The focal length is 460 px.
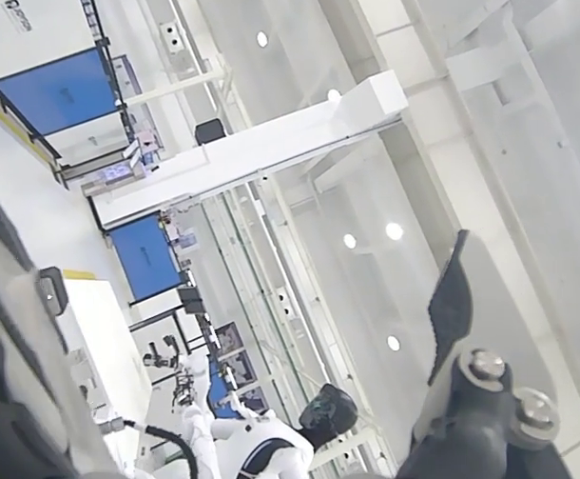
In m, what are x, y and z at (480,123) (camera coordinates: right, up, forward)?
(2.161, 1.326, 5.366)

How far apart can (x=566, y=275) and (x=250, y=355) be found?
466.8cm

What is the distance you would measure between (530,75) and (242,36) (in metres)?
4.206

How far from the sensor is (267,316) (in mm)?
7756

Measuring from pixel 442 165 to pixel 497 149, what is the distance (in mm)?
681

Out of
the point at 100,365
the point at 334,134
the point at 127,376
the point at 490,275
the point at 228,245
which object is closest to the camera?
the point at 490,275

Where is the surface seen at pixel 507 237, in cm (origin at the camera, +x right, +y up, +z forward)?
(249.6, 2.6, 555.2)

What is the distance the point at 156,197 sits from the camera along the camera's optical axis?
553.6 centimetres

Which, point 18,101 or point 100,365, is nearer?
point 100,365

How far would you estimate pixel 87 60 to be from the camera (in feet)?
11.405

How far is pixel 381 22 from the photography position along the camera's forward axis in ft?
17.110

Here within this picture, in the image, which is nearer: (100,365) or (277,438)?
(100,365)

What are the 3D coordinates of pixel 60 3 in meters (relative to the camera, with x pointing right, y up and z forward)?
(-1.526, 1.581, 2.757)

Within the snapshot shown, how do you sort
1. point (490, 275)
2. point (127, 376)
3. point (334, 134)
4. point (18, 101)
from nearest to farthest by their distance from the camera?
point (490, 275) < point (127, 376) < point (18, 101) < point (334, 134)

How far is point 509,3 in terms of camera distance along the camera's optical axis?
4.654m

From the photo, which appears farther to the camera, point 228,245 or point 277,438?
point 228,245

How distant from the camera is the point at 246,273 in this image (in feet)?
25.409

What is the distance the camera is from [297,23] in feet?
20.384

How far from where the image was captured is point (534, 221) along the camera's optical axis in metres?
5.501

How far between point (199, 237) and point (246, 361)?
87.99 inches

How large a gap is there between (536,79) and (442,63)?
1.052 metres

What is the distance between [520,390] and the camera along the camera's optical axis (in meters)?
0.086

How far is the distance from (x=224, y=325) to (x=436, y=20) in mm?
5422
